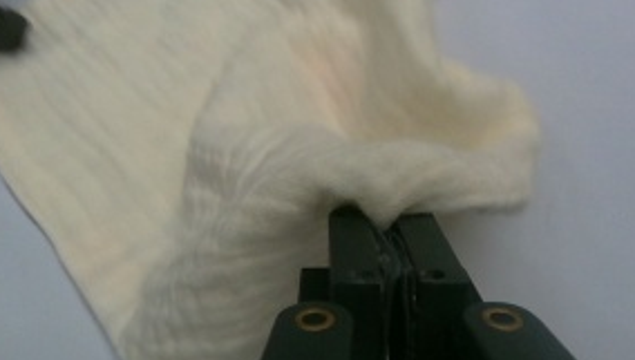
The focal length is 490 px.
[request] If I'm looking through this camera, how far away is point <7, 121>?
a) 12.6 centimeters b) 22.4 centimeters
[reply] b)
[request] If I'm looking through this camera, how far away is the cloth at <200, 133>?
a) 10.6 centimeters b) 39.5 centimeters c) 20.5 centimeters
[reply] c)
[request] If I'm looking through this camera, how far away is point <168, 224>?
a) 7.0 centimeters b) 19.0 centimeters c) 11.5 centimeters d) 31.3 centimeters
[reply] b)
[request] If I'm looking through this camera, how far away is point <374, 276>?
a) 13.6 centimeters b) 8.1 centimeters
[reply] b)
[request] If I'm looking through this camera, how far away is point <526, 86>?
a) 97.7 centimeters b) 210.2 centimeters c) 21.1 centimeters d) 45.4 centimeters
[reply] c)
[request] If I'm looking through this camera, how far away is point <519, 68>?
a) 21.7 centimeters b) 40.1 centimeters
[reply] a)
